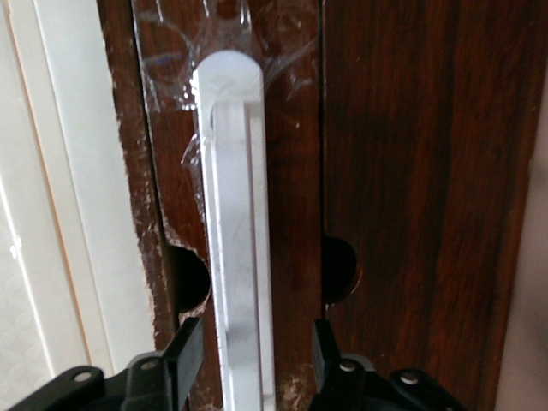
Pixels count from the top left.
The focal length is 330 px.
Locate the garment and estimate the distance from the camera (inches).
I can't find the garment in this picture.

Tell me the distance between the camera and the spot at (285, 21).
About 5.7in.

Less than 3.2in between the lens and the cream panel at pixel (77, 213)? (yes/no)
no

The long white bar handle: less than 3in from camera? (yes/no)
no

